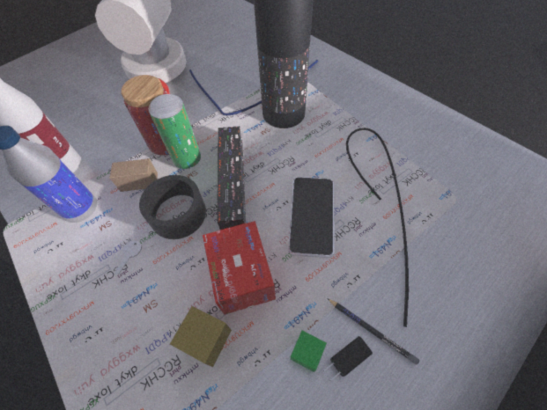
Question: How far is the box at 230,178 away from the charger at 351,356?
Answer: Around 314 millimetres

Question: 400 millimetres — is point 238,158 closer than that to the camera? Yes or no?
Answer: No

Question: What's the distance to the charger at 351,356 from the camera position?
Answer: Around 405 millimetres

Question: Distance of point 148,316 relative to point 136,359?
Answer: Around 56 millimetres

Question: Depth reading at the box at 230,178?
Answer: Around 528 millimetres

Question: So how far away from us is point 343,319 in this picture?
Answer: Around 451 millimetres

